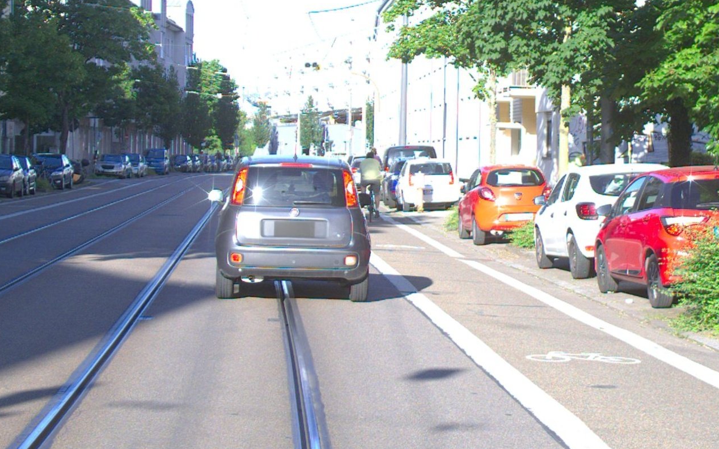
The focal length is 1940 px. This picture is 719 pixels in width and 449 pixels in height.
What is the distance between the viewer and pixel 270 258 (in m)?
19.3

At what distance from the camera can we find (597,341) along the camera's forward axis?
55.2ft

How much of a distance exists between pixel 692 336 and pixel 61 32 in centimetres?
6267

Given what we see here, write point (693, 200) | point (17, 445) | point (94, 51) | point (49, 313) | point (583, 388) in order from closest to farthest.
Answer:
point (17, 445) → point (583, 388) → point (49, 313) → point (693, 200) → point (94, 51)

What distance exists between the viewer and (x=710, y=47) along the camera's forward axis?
114ft

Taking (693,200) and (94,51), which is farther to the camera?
(94,51)

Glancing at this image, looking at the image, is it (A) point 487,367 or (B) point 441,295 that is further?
(B) point 441,295

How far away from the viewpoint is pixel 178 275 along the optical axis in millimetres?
23940

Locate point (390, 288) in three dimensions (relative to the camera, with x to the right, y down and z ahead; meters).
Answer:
(0.36, 0.73, 22.35)

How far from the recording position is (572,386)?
43.8 feet

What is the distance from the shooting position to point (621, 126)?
139 ft

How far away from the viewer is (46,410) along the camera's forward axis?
37.4 ft

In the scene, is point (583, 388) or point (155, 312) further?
point (155, 312)

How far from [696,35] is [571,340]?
19.0 m

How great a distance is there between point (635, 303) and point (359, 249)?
149 inches

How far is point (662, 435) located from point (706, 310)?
7855mm

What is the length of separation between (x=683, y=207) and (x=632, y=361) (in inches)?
240

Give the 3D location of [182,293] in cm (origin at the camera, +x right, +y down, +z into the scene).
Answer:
(-189, 73, 2088)

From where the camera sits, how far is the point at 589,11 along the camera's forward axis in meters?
32.6

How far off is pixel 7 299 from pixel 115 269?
214 inches

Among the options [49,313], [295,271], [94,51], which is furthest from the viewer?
[94,51]

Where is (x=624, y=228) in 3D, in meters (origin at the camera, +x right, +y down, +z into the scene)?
(3.16, 0.05, 23.14)

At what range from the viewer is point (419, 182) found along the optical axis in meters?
54.4
